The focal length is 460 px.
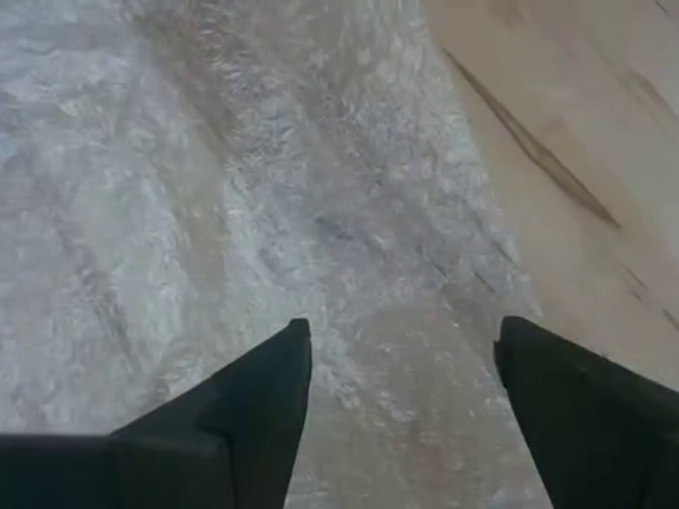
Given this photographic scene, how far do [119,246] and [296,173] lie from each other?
0.063 meters

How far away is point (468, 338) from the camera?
147 mm

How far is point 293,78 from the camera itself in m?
0.174

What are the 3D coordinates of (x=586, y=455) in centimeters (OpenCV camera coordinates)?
(3.9, 3.2, 7.1)

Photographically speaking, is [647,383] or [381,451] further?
[381,451]

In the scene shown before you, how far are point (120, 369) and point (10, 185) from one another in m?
0.074

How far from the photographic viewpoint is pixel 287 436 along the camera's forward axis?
0.084 metres

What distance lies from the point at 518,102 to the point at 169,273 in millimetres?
143

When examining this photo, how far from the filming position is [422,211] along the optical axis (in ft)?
0.525

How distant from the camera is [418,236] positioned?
15.7 centimetres

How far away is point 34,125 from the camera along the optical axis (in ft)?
0.538

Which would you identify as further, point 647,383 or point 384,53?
point 384,53

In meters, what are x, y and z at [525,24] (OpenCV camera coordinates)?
(0.078, -0.097, 0.188)

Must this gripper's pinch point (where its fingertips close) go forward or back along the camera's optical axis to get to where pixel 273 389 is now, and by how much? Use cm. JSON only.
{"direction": "back", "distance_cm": 3.5}

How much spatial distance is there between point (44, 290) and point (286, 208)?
8.0 cm

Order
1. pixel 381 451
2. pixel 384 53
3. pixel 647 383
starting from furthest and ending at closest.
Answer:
pixel 384 53
pixel 381 451
pixel 647 383

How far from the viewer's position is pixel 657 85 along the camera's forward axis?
18.2cm

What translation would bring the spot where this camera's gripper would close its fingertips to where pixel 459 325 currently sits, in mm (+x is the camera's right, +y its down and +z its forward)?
(23, 4, 40)

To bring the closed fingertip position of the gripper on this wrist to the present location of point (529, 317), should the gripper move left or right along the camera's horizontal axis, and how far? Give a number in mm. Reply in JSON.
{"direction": "right", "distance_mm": 48}

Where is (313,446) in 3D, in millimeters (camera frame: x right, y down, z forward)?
(-8, 57, 136)

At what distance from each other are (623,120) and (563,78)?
0.029 metres

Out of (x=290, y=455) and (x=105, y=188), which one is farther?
(x=105, y=188)

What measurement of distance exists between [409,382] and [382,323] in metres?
0.020

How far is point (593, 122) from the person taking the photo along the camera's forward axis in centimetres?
17.5

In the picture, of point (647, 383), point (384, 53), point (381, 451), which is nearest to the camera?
point (647, 383)

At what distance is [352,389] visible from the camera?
14.1cm

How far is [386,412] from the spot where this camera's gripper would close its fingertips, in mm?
43
